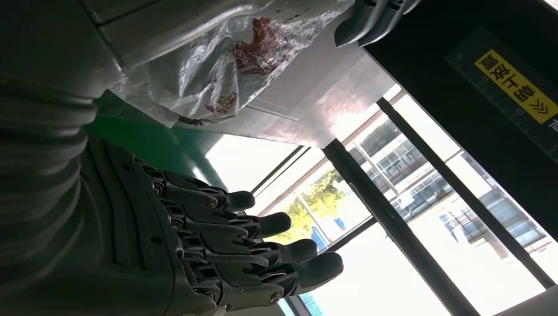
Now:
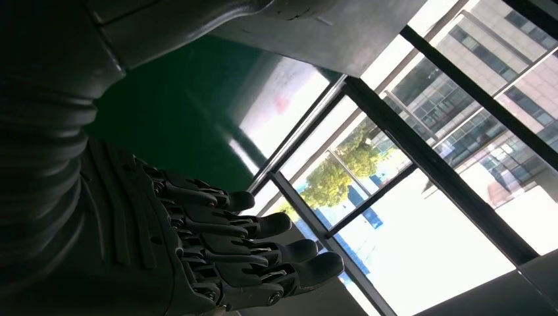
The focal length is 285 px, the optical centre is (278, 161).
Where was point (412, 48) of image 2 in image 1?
[378, 109]
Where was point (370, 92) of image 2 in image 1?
[338, 144]
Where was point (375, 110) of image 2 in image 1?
[341, 162]
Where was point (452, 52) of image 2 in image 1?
[413, 119]
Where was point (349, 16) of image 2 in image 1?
[314, 107]
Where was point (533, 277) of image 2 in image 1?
out of view
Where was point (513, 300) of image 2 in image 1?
out of view
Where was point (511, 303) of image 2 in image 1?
out of view
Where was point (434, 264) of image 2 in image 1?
out of view
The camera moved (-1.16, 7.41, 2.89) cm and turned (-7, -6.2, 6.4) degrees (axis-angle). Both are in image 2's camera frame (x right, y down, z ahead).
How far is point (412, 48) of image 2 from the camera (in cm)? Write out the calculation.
In image 1: (378, 109)
Lens distortion: small
Corrected for the turn = (378, 109) rotated by (7, 6.2, -6.4) degrees = (409, 55)
Shift in y = 55 - 48 = 7 px, too small to triangulate
Depth ≈ 264.6 cm
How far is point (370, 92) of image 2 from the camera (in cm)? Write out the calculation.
In image 1: (338, 144)
Lens distortion: small
Corrected for the turn = (338, 144) rotated by (7, 6.2, -6.4) degrees = (368, 99)
Shift in y = 99 - 92 = 7 px, too small to triangulate
Depth ≈ 280.4 cm
